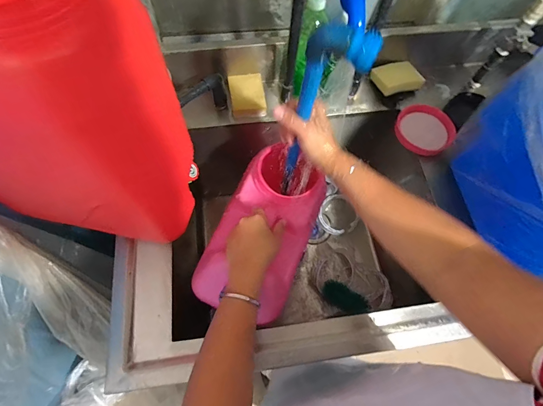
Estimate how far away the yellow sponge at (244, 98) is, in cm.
67.9
